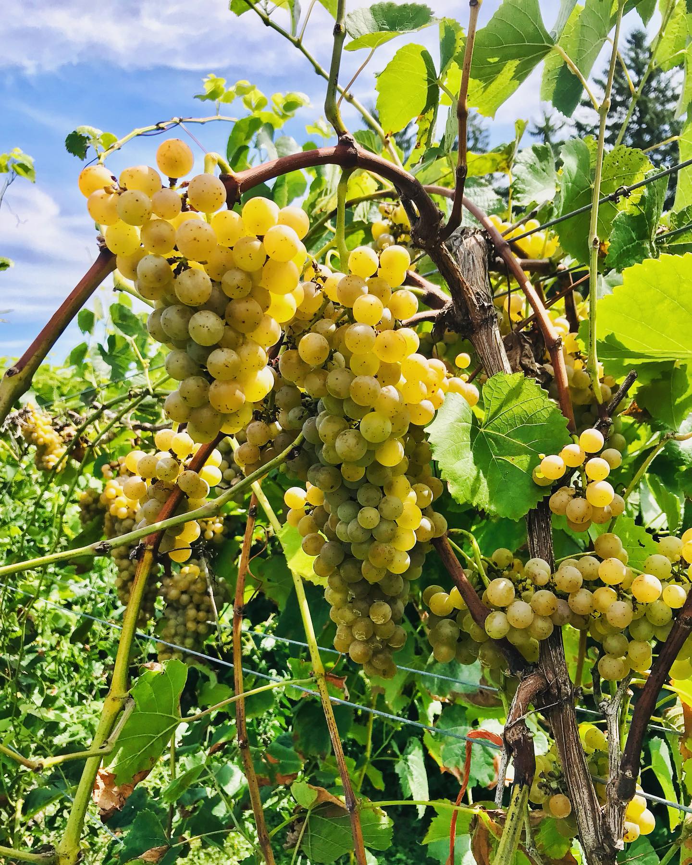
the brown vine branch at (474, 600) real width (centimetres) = 0.9
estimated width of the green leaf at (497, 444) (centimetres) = 8.9
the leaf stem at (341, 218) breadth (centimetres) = 0.5
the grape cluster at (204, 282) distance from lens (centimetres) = 45.1
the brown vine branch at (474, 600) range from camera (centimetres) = 58.7
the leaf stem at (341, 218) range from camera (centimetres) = 56.4
